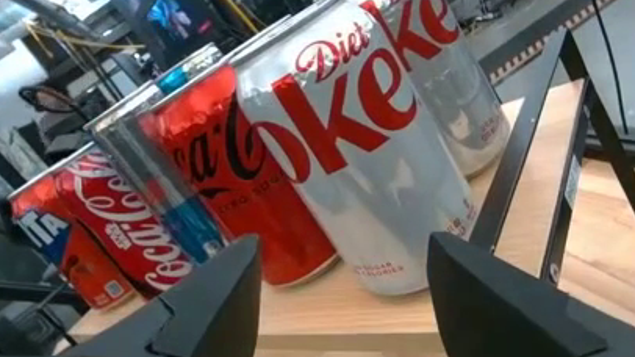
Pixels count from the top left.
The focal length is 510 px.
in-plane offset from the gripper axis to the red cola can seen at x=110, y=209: 14.3 centimeters left; 9.4 centimeters down
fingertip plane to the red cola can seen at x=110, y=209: 21.6 centimeters
